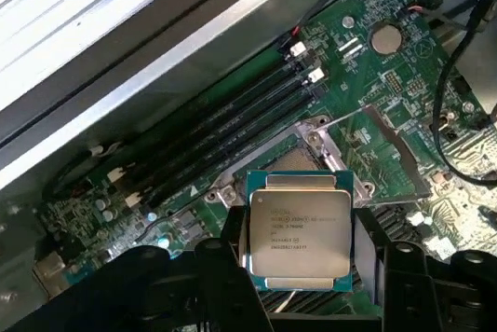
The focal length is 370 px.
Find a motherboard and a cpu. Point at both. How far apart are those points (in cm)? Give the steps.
Motherboard: at (412, 75), depth ≈ 25.2 cm
Cpu: at (299, 231), depth ≈ 14.1 cm
Gap in the image plane ≈ 11.3 cm
Depth gap = 25.2 - 14.1 = 11.1 cm
Total distance = √(gap in the image plane² + depth gap²) = √(11.3² + 11.1²) = 15.8 cm
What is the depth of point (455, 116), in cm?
25.2
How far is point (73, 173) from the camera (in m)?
0.240
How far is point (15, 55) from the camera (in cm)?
28.1
